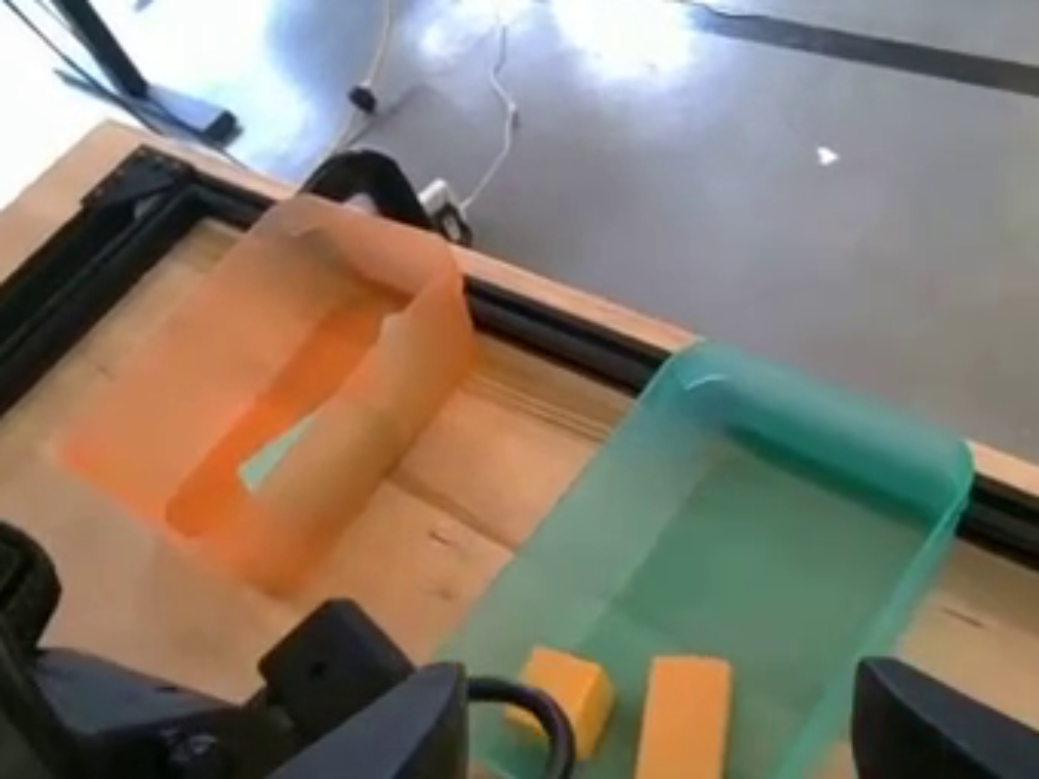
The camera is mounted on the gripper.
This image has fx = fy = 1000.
Q1. Camera distance of the teal bin at x=746, y=532, in centimetres? Just the number.
A1. 42.7

Q2. Can you estimate how long the orange bin at x=301, y=338 is, in centimetres? Just the number.
A2. 20.2

Q3. Seen from the camera, which is farther off, the orange bin at x=301, y=338 or the orange block at x=685, y=728?
A3. orange bin

